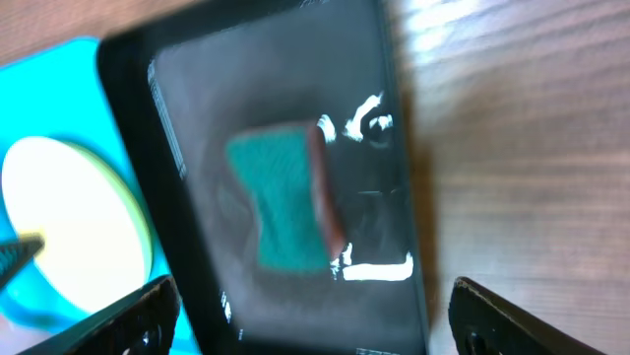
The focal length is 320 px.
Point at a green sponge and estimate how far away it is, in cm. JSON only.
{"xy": [268, 152], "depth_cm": 21.5}
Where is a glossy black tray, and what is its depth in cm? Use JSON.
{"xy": [239, 65], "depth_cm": 20.9}
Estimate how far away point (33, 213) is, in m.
0.346
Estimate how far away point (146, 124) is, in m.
0.233
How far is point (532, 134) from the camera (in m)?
0.165
